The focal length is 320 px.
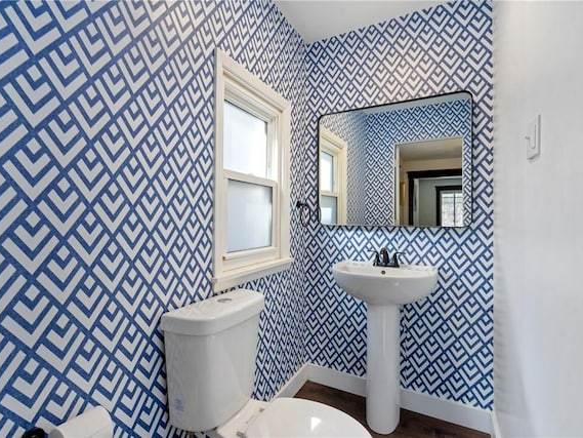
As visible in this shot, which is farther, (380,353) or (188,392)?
(380,353)

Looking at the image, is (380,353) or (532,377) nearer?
(532,377)

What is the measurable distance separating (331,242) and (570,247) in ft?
5.16

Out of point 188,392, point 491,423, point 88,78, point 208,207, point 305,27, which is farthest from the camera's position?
point 305,27

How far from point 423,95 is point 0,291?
2142 mm

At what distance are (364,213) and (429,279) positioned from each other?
617 millimetres

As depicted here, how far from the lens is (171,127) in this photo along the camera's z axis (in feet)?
3.78

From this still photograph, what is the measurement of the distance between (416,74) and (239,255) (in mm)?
1540

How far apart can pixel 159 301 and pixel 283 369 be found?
1161 mm

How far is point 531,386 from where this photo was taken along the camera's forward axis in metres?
1.00

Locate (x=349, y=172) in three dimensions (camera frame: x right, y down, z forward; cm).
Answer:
(40, -32, 221)

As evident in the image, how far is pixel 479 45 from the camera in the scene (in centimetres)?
182

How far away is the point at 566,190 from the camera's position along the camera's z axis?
2.32ft

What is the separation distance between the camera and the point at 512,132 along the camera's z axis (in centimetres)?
128

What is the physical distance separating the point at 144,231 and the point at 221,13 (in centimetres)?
104

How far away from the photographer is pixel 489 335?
70.9 inches

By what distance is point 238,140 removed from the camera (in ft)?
5.52

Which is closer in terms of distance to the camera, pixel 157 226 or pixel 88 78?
pixel 88 78

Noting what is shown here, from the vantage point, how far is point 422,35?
1966mm

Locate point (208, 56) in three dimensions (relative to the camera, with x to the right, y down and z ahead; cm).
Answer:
(-35, -69, 133)

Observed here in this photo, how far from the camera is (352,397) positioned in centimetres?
210

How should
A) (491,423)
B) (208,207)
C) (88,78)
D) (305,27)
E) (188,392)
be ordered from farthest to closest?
1. (305,27)
2. (491,423)
3. (208,207)
4. (188,392)
5. (88,78)

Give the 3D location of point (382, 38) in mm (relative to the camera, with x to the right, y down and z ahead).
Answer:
(588, -1168, 2075)
